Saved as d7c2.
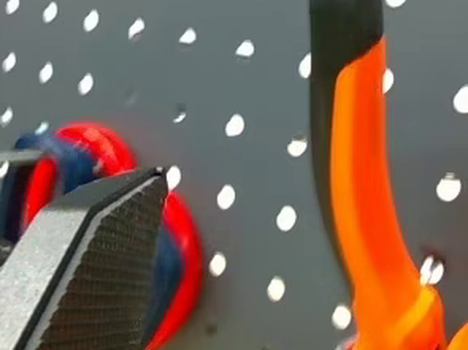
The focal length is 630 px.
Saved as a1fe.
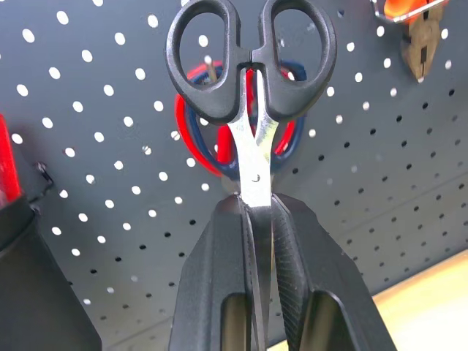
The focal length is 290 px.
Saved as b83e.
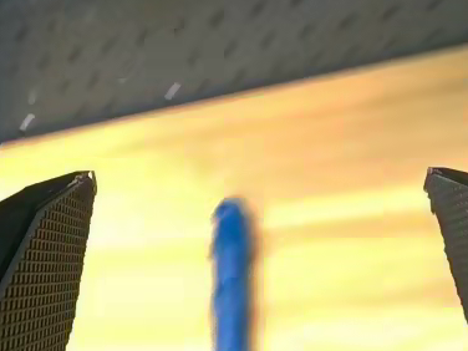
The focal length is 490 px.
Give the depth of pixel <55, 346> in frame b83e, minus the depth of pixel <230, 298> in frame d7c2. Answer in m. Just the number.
-0.121
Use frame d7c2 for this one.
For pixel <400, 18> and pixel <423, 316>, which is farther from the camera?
pixel <400, 18>
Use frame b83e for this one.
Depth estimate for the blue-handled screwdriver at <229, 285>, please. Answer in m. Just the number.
0.256
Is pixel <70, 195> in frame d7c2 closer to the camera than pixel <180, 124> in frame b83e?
yep
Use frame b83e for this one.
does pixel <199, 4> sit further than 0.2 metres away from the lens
yep
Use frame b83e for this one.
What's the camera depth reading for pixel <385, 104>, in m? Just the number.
0.299
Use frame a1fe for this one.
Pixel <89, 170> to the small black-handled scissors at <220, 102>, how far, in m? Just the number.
0.150
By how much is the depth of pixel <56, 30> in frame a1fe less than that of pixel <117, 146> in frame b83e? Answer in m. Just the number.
0.192
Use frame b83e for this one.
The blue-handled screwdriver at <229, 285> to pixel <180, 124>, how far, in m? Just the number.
0.138
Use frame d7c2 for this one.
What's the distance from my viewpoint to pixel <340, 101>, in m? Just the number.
0.097
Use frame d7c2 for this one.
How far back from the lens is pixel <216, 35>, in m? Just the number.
0.192
